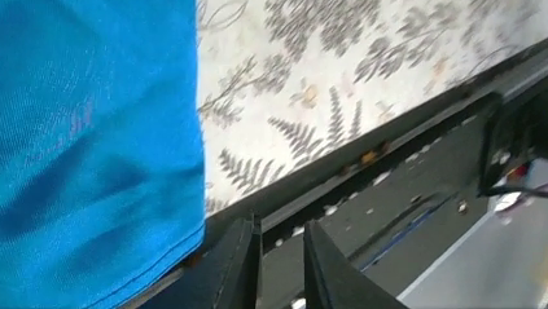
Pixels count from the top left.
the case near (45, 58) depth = 144 millimeters
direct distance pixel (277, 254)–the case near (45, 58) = 174 millimeters
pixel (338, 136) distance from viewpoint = 294 millimeters
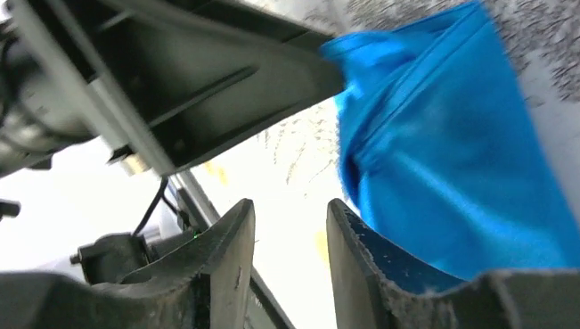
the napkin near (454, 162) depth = 138 millimeters
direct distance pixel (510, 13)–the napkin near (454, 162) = 51 millimeters
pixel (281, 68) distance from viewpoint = 150 millimeters
